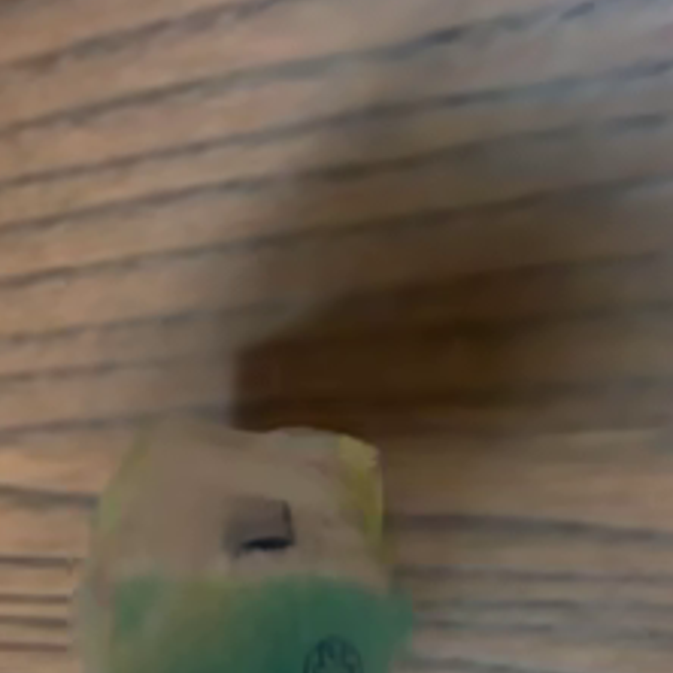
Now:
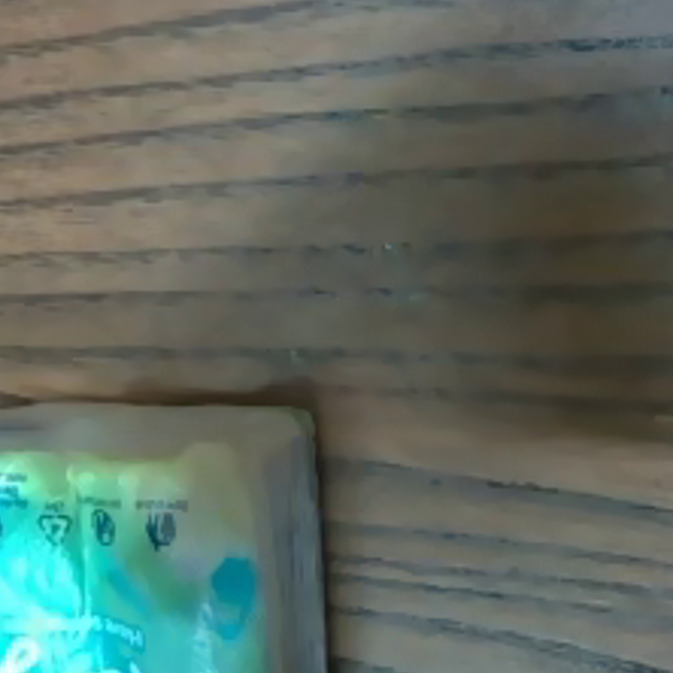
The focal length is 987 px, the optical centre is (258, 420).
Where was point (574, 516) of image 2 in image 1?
[501, 540]
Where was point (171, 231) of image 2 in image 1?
[90, 307]
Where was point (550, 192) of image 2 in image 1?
[440, 237]
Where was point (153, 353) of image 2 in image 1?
[85, 424]
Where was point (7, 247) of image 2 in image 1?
out of view
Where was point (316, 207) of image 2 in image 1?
[225, 271]
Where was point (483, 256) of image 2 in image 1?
[386, 302]
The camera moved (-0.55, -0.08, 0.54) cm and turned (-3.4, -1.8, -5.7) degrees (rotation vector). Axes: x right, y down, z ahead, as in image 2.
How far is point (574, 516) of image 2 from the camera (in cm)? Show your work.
Same point in image 1: (501, 540)
Lens distortion: small
Corrected for the turn = (501, 540) rotated by (3.4, 1.8, 5.7) degrees = (522, 507)
Disparity in x = 522 - 574 = -52 px
Pixels from centre = 522 - 258 = 264 px
Depth = (focal length * move right - pixels from centre * move ahead) / disparity = (987 * (-0.55) - 264 * 0.54) / (-52) = (-542.85 - 142.56) / (-52) = -685.41 / (-52) = 13.2 cm
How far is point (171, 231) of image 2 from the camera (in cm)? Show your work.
Same point in image 1: (90, 307)
Lens distortion: small
Corrected for the turn = (90, 307) rotated by (3.4, 1.8, 5.7) degrees = (135, 233)
Disparity in x = 135 - 171 = -36 px
Pixels from centre = 135 - 258 = -123 px
Depth = (focal length * move right - pixels from centre * move ahead) / disparity = (987 * (-0.55) - (-123) * 0.54) / (-36) = (-542.85 - (-66.42)) / (-36) = -476.43 / (-36) = 13.2 cm
